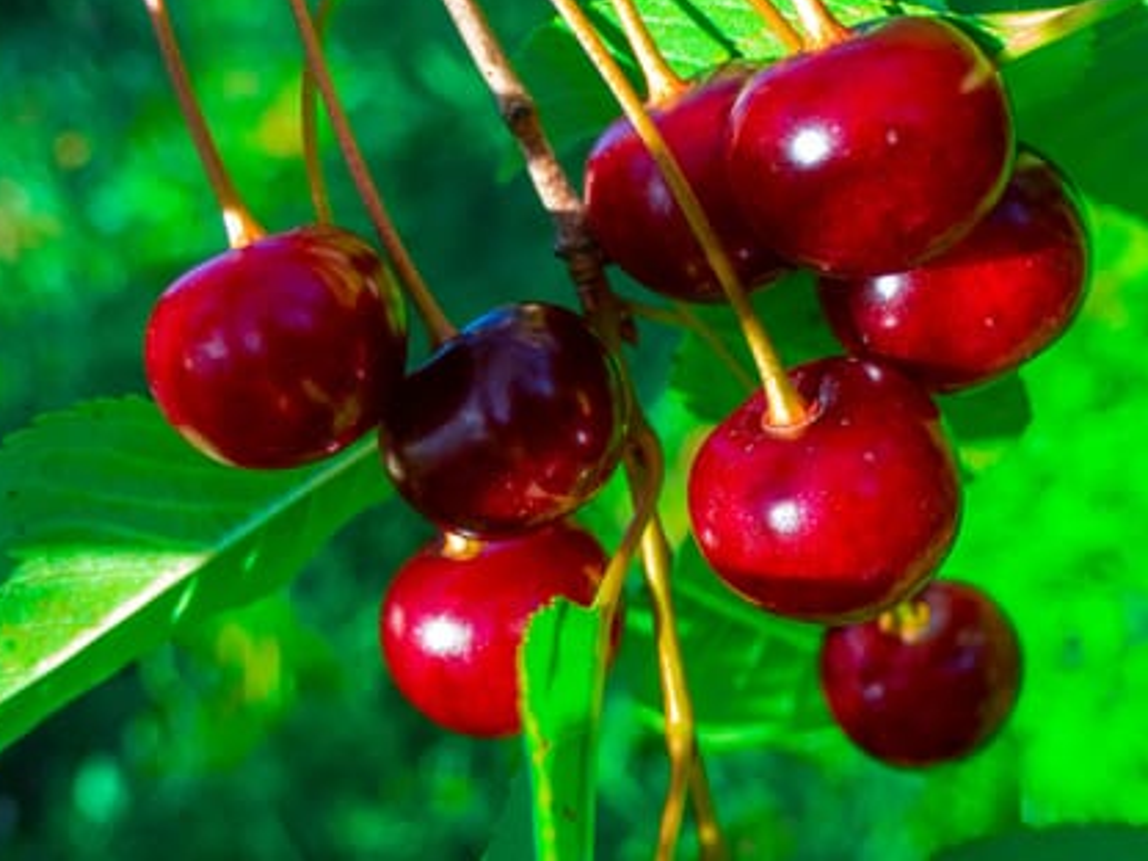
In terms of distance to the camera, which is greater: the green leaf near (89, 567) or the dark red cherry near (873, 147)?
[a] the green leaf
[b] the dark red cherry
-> [a]
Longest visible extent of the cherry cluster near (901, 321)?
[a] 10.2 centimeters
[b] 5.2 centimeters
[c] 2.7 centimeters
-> [b]
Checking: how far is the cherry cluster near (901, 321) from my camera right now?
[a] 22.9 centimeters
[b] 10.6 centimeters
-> [a]
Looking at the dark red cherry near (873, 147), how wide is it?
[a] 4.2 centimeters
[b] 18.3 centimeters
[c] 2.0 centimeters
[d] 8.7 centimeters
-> [c]
